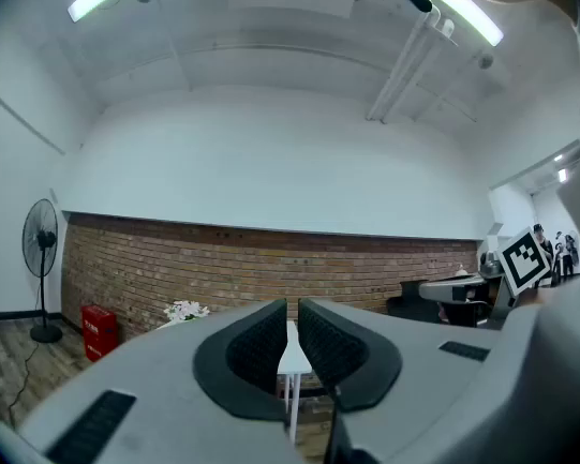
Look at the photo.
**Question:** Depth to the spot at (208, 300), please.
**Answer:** The spot at (208, 300) sits about 45.6 inches away.

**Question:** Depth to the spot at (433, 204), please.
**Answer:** The spot at (433, 204) sits about 54.0 inches away.

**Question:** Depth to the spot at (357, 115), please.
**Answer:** The spot at (357, 115) sits about 59.5 inches away.

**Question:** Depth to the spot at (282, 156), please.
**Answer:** The spot at (282, 156) sits about 51.3 inches away.

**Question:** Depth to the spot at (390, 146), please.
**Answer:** The spot at (390, 146) sits about 57.5 inches away.

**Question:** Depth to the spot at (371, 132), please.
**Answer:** The spot at (371, 132) sits about 58.1 inches away.

